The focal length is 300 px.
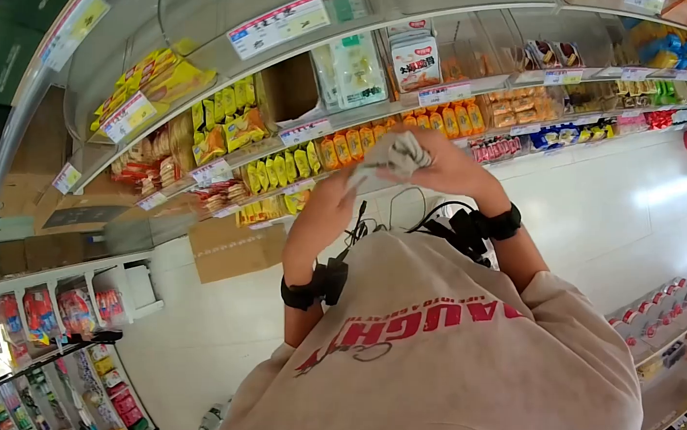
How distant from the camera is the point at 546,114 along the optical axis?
2.331 ft

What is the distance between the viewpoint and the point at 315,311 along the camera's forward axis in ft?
1.330

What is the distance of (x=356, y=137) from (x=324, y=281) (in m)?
0.537

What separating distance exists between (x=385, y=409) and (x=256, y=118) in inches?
22.69

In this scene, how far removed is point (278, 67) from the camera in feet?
2.136

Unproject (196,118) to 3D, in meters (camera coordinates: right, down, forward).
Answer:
(-0.376, -0.240, 0.659)

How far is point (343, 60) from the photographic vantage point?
1.658 feet

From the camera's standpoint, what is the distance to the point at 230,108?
25.09 inches

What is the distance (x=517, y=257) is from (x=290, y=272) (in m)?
0.307

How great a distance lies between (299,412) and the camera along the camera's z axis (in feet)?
0.738

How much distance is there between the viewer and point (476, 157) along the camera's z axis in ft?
3.406

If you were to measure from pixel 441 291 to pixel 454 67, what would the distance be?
76.3 cm

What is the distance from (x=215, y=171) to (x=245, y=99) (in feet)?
0.589

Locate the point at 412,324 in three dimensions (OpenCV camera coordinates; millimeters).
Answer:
(68, 113, 288)

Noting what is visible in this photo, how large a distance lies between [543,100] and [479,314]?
30.90 inches

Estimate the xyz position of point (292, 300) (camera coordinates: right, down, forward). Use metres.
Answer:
(-0.070, 0.111, 0.381)

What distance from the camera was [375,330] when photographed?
300 millimetres

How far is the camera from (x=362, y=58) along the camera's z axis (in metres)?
0.504
